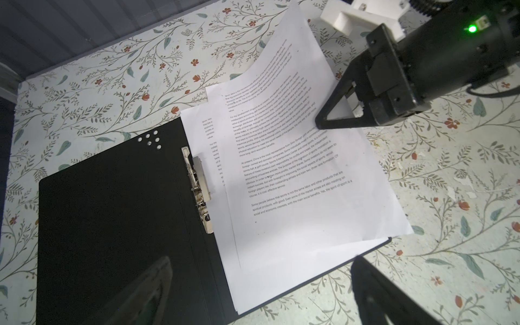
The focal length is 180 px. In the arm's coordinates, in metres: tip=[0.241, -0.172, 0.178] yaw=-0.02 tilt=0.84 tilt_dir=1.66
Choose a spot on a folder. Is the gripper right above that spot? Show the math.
Folder: at (113, 225)
Going straight down, the gripper lands at: (273, 249)
Error right in the image ≈ -0.248 m
Error up in the image ≈ 0.032 m
Image right, in the arm's axes = (cos(yaw), sin(yaw)) = (cos(-0.02), sin(-0.02)) = (1.000, -0.020)
Image up, in the arm's axes = (-sin(yaw), cos(yaw)) = (0.020, 1.000)
Move = error right × image right + error up × image up = -0.248 × (1.000, -0.020) + 0.032 × (0.020, 1.000) = (-0.247, 0.037) m
Target = tip + move = (0.241, -0.172) + (-0.247, 0.037) = (-0.006, -0.135) m
Distance to move = √((-0.247)² + 0.037²) = 0.250 m
Lined up (within 0.02 m)? 0.250 ≥ 0.02, so no
